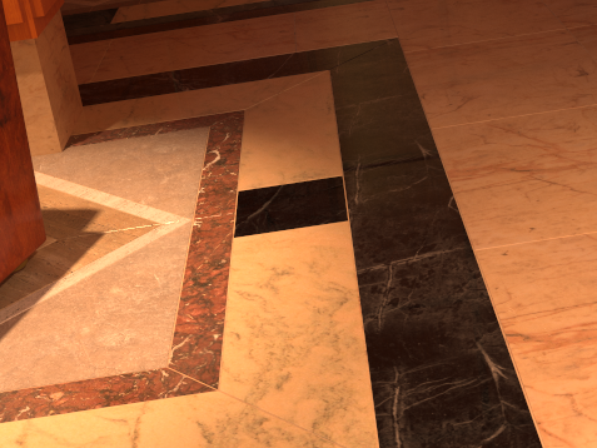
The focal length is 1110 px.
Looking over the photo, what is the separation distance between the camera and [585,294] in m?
1.92

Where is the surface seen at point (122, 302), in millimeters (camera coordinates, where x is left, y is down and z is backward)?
(336, 147, -2164)

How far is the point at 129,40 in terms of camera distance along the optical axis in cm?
391

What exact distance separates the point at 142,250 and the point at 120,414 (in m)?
0.59

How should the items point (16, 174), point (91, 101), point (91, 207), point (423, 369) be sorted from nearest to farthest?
1. point (423, 369)
2. point (16, 174)
3. point (91, 207)
4. point (91, 101)

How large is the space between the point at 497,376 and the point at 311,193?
2.76 ft

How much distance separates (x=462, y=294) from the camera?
6.52 ft

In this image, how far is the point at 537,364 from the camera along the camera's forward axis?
5.77 ft

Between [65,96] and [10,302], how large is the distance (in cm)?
99

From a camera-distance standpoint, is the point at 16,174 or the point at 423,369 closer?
the point at 423,369

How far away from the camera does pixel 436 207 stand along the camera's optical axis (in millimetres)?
2322

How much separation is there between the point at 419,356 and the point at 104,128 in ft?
5.05

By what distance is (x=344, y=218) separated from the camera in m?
2.34

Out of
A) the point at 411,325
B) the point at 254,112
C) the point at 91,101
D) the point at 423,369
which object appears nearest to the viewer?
the point at 423,369

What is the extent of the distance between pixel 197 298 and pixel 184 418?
0.38m

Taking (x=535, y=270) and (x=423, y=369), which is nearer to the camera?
(x=423, y=369)

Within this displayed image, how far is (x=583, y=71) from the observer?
2.92 metres

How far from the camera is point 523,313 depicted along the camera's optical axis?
190 centimetres

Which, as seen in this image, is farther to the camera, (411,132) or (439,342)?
(411,132)

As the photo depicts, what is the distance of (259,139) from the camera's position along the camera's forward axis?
9.30 ft

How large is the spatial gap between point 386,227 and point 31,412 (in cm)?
79

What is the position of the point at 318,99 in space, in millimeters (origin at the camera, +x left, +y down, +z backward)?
(-55, -343, -3042)

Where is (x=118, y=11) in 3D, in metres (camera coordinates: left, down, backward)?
(0.71, -0.83, -4.33)
